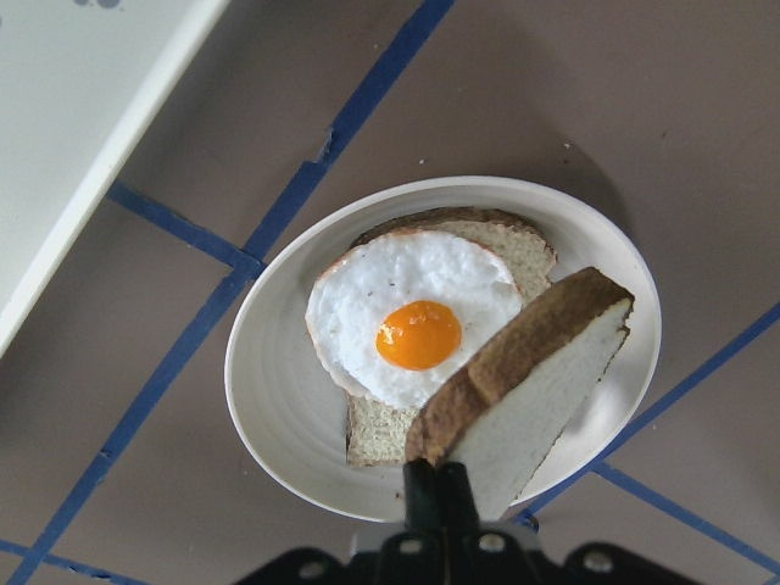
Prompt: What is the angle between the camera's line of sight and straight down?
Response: approx. 33°

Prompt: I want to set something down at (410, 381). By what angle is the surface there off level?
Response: approx. 7°

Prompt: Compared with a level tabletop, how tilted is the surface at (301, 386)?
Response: approx. 25°

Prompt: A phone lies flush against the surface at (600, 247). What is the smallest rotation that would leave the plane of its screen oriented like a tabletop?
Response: approx. 42°

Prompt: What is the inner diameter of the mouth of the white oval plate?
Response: approx. 7.4 inches

